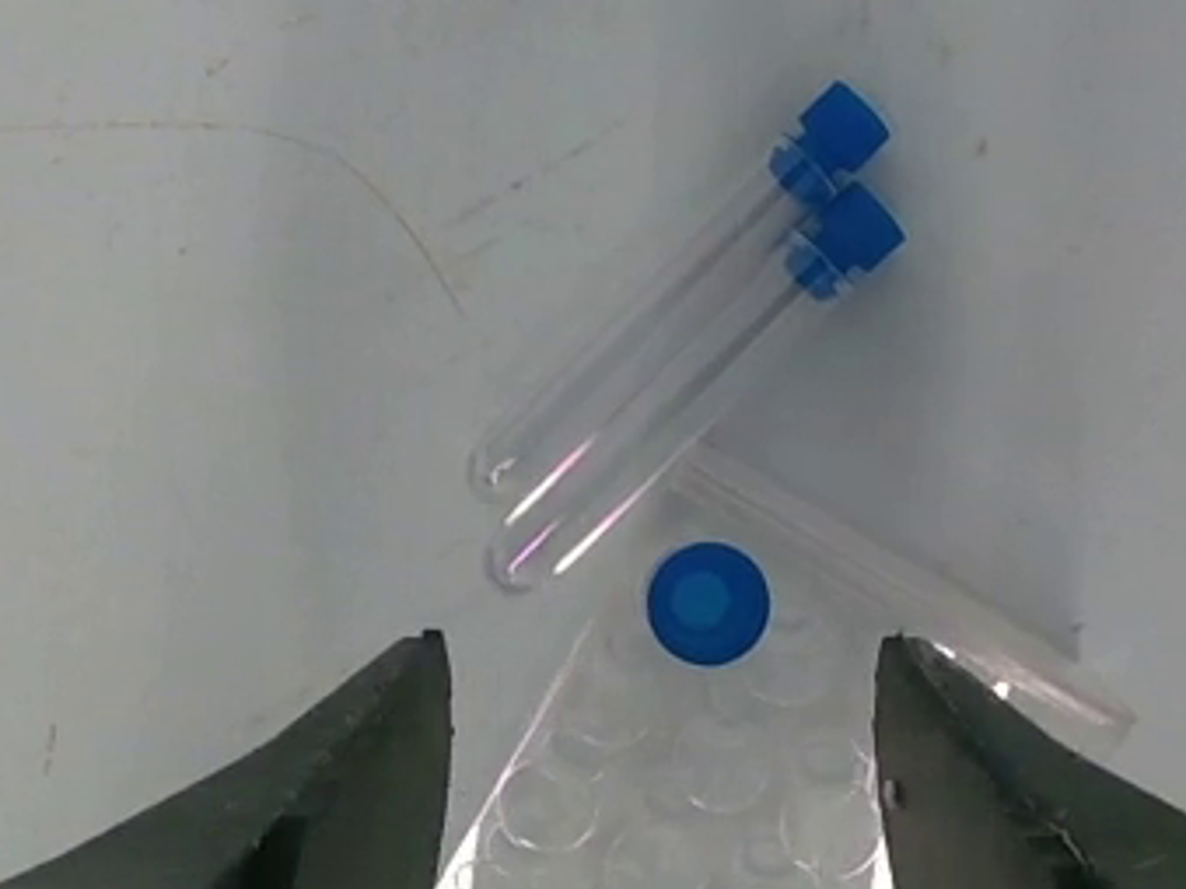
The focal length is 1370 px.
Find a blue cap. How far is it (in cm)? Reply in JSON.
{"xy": [704, 589], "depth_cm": 22.3}
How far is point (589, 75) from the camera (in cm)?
22.2
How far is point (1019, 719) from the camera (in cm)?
11.5
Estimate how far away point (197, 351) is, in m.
0.23
